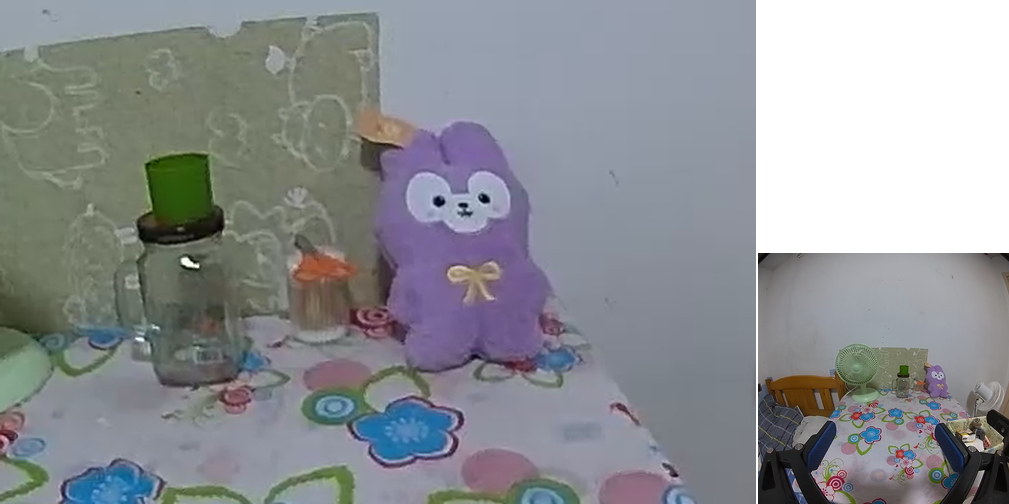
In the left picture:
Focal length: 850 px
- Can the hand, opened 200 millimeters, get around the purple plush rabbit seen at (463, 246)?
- Yes.
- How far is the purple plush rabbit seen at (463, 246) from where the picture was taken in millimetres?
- 687 millimeters.
